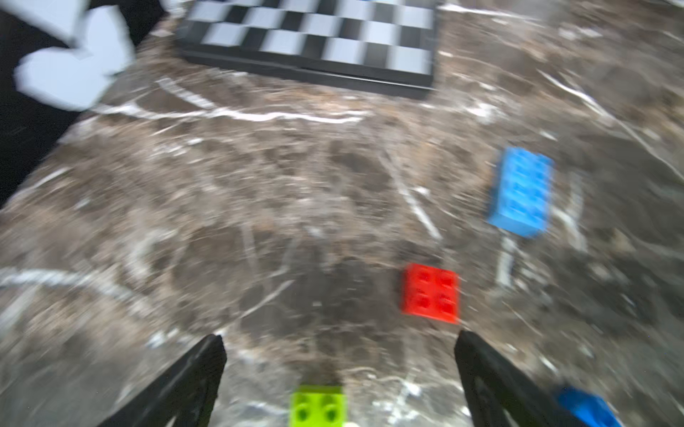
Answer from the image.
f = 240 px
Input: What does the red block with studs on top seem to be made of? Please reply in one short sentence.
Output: It seems to be made of shiny plastic.
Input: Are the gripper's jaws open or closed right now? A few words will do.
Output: Open, with a wide gap
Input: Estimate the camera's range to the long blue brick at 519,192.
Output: 18.7 cm
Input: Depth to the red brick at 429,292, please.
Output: 16.2 cm
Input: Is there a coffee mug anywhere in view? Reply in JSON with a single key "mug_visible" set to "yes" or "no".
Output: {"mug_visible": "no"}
